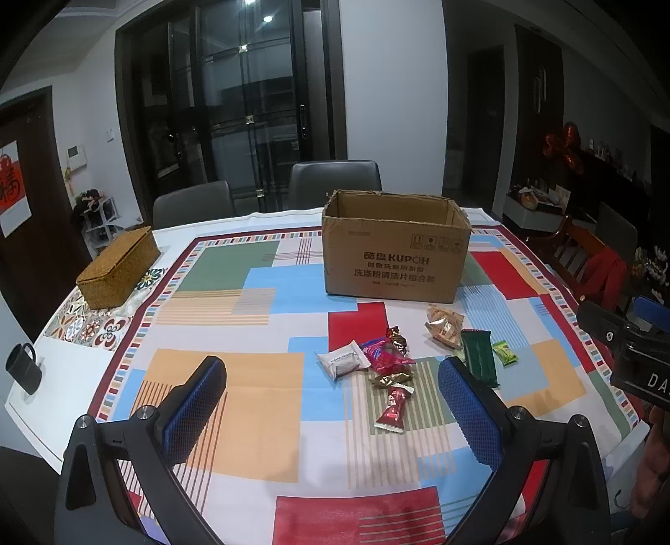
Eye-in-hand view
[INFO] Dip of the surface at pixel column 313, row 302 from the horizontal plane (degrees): 0
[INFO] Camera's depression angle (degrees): 35
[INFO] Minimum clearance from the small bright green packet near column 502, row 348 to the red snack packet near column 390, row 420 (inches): 6.2
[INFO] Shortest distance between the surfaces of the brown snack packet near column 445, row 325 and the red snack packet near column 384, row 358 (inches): 2.1
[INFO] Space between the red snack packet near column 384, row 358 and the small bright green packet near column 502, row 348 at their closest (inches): 5.8
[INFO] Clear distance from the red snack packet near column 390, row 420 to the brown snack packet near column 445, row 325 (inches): 3.6
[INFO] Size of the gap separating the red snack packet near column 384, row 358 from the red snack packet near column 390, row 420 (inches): 0.6
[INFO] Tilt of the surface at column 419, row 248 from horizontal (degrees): 90
